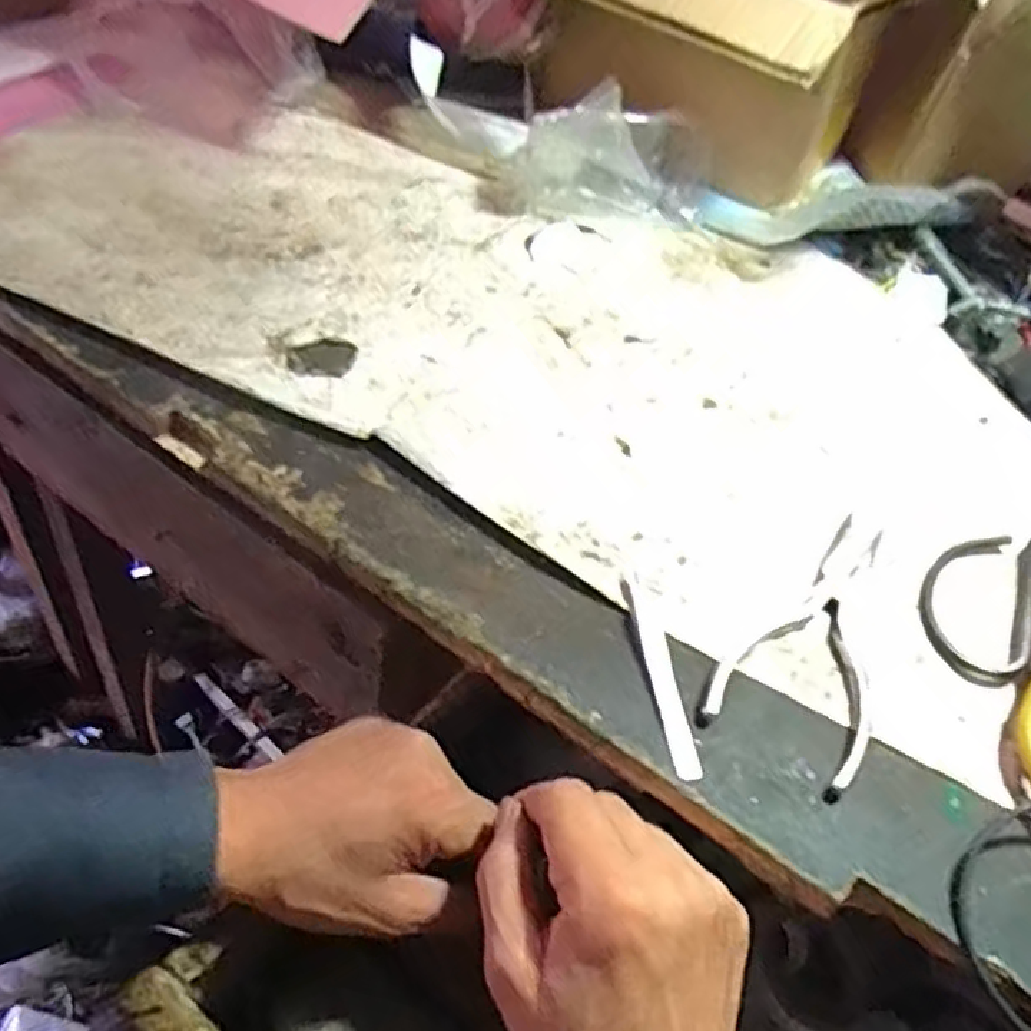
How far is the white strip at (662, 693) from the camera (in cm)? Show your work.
Edge pixels: (633, 576), (692, 783)
Actual size across the line of sight ≈ 9.0 cm
Size in the image = √((692 − 633)² + (783 − 576)²) = 215 px
Focal length ≈ 880 px
Depth = focal length × actual size ÷ size in the image = 880 × 9.0 ÷ 215 = 36.8 cm
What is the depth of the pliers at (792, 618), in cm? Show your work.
Edge pixels: (856, 512), (828, 803)
Actual size across the line of sight ≈ 13.2 cm
Size in the image = √((856 − 828)² + (803 − 512)²) = 292 px
Depth = focal length × actual size ÷ size in the image = 880 × 13.2 ÷ 292 = 39.8 cm
